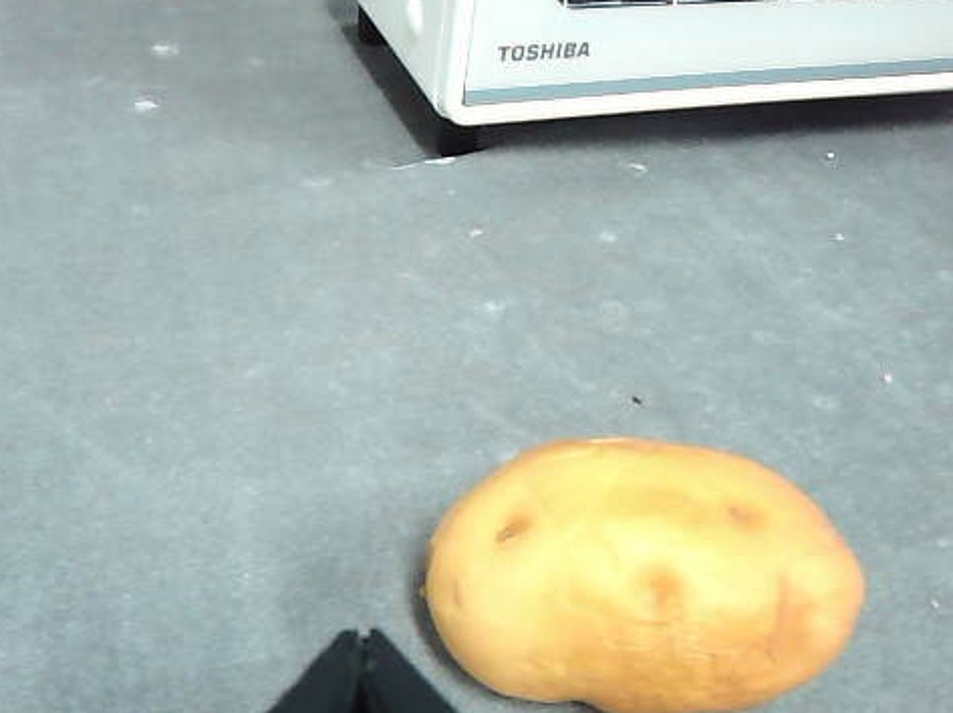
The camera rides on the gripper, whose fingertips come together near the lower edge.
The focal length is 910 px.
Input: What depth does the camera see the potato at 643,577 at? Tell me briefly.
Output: 18.8 cm from the camera.
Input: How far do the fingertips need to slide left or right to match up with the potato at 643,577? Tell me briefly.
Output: For the potato at 643,577: 5.7 cm right.
